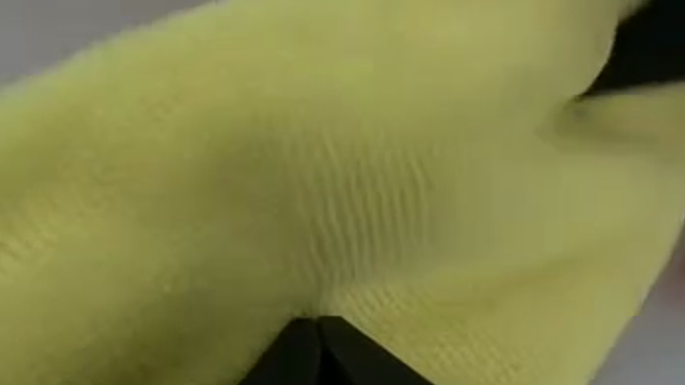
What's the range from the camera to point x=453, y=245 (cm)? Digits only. 11.5
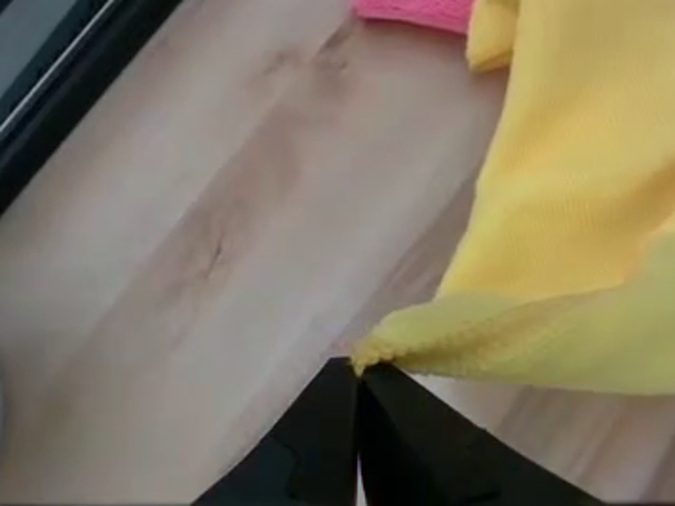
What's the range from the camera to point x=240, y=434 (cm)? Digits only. 26.3
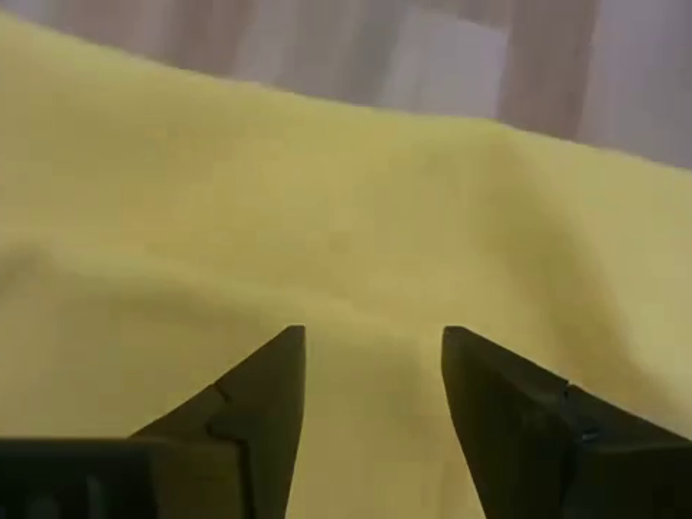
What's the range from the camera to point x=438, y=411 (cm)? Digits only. 14.1
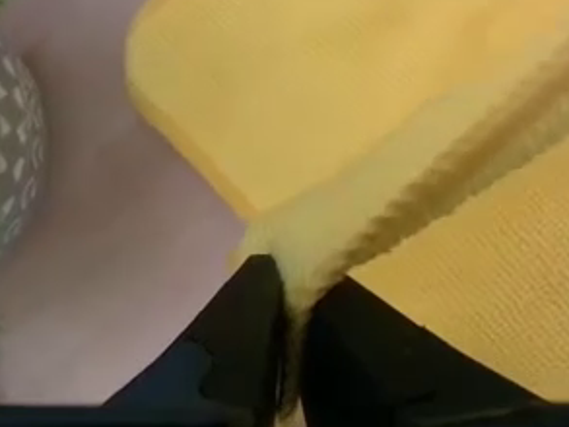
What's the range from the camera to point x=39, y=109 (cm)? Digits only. 18.4
